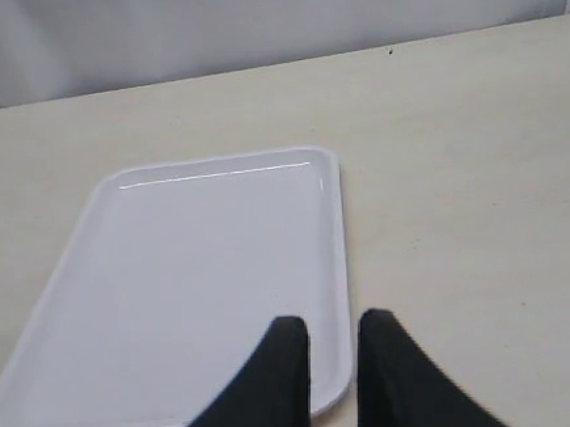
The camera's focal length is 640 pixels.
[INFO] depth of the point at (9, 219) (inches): 21.5
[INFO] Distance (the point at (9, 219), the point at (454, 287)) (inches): 14.4
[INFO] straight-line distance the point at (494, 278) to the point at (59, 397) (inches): 10.5
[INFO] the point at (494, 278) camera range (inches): 15.7
